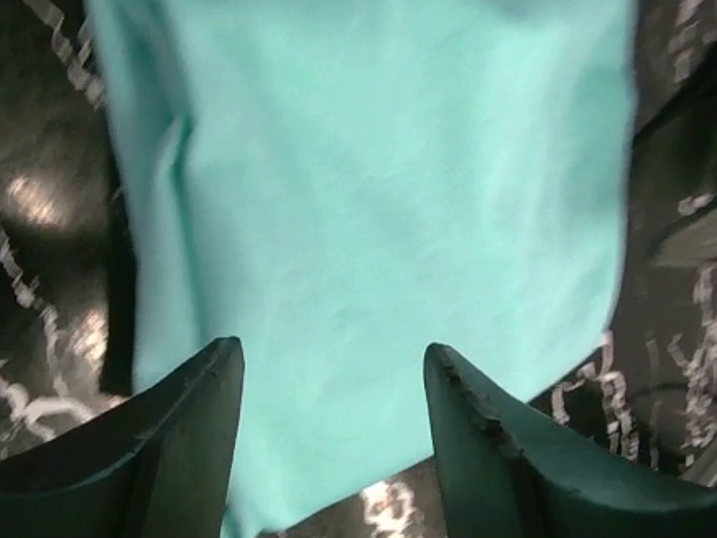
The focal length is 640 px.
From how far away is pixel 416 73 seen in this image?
0.222 metres

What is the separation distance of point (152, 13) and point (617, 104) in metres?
0.214

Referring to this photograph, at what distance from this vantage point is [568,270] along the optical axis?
299 mm

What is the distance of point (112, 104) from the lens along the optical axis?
18.5 cm

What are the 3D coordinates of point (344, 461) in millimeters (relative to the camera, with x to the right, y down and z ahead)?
(-5, 70, 232)

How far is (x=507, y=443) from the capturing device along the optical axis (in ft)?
0.289

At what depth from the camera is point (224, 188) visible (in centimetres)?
18.3

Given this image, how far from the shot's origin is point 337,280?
216mm

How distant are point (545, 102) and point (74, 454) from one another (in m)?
0.241

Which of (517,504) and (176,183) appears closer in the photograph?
(517,504)

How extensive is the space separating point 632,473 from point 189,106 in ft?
0.459

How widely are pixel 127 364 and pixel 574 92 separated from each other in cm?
21.5

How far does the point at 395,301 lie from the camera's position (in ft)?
0.767

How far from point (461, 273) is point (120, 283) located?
12.6cm

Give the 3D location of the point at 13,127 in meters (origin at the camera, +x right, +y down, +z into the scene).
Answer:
(-0.095, -0.039, 0.174)

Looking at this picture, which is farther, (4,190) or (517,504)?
(4,190)

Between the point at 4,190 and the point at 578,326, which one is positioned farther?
the point at 578,326

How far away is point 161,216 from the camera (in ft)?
0.593

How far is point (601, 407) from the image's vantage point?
0.400 metres

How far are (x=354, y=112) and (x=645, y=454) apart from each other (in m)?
0.363

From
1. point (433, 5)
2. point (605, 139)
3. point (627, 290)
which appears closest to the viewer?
point (433, 5)

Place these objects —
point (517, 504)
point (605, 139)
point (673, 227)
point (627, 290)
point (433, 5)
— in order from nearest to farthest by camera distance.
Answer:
point (517, 504) < point (433, 5) < point (673, 227) < point (605, 139) < point (627, 290)

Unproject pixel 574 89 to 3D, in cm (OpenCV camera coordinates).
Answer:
(9.4, -7.8, 28.2)
